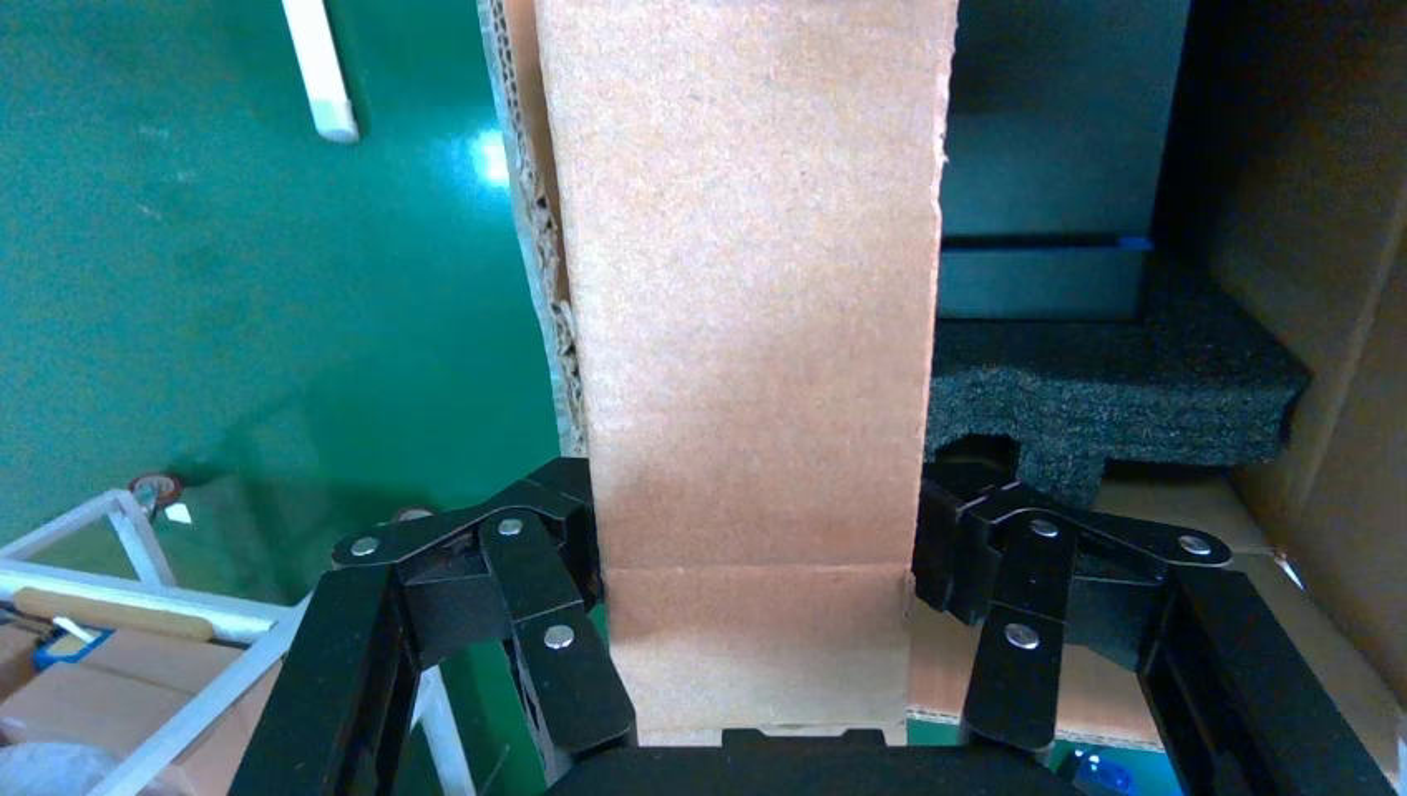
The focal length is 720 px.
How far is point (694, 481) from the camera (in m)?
0.122
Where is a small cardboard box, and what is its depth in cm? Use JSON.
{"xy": [749, 282], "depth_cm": 11.1}
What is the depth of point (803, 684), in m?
0.135
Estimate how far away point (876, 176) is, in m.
0.106
